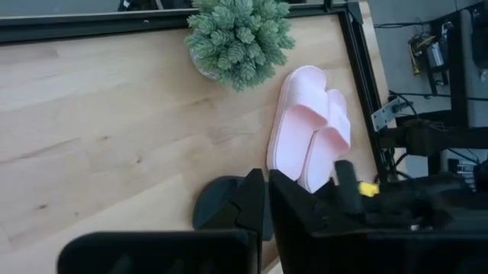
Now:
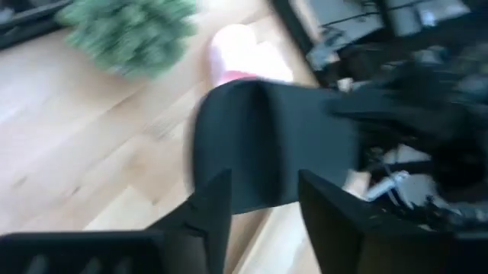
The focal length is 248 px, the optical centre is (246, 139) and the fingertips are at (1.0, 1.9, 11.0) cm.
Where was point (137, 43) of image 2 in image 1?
[239, 58]
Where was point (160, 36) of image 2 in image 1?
[256, 59]
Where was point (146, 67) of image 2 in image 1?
[235, 79]
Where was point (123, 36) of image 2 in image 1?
[232, 49]
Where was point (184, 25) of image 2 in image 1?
[279, 55]
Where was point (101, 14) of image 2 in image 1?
[221, 28]
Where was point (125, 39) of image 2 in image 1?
[232, 52]
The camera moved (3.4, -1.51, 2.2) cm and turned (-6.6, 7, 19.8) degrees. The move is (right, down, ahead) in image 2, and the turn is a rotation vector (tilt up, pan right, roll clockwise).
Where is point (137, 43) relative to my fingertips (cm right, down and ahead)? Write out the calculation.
Same point in image 1: (239, 58)
Lens distortion: small
With the camera's turn undone = (239, 58) rotated by (6.6, -7, -19.8) degrees = (174, 37)
Parallax in x = 174 − 137 = 37 px
Pixels from centre = 174 − 246 = -72 px
Depth = (focal length × move right − pixels from centre × move ahead) ÷ parallax = (248 × 3.4 − (-72) × 2.2) ÷ 37 = (843.2 − (-158.4)) ÷ 37 = 1001.6 ÷ 37 = 27.1 cm
Right of the camera ≈ -11.9 cm
Down from the camera ≈ -10.6 cm
Offset = (right, down, depth) − fingertips = (-11.9, -10.6, 27.1) − (1.0, 1.9, 11.0) = (-12.9, -12.5, 16.1) cm
If I closed now, would that point be between the fingertips? no
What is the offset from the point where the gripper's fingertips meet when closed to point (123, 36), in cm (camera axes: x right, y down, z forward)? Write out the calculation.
Same point in image 1: (232, 49)
Lens distortion: small
With the camera's turn undone = (232, 49) rotated by (6.6, -7, -19.8) degrees = (163, 30)
Parallax in x = 163 − 123 = 40 px
Pixels from centre = 163 − 246 = -83 px
Depth = (focal length × move right − pixels from centre × move ahead) ÷ parallax = (248 × 3.4 − (-83) × 2.2) ÷ 40 = (843.2 − (-182.6)) ÷ 40 = 1025.8 ÷ 40 = 25.6 cm
Right of the camera ≈ -12.8 cm
Down from the camera ≈ -10.8 cm
Offset = (right, down, depth) − fingertips = (-12.8, -10.8, 25.6) − (1.0, 1.9, 11.0) = (-13.8, -12.7, 14.6) cm
If I closed now, would that point be between the fingertips? no
